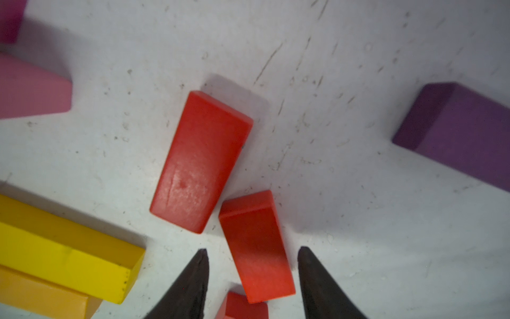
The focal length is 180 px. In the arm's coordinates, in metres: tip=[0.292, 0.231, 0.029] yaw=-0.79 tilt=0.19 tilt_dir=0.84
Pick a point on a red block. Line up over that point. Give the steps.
Red block: at (252, 226)
Spot straight below the gripper: (252, 256)
Error right in the image ≈ -0.001 m
Error up in the image ≈ 0.018 m
Image right, in the arm's axes = (cos(yaw), sin(yaw)) = (cos(-0.79), sin(-0.79)) = (0.704, -0.710)
Image up, in the arm's axes = (-sin(yaw), cos(yaw)) = (0.710, 0.704)
Move = error right * image right + error up * image up = -0.001 * (0.704, -0.710) + 0.018 * (0.710, 0.704) = (0.012, 0.013) m
Goal = tip + move = (0.292, 0.231) + (0.012, 0.013) = (0.304, 0.244) m
Length of the move = sqrt(0.012^2 + 0.013^2) = 0.018 m
Lined up already (within 0.02 m)? 0.018 < 0.02, so yes
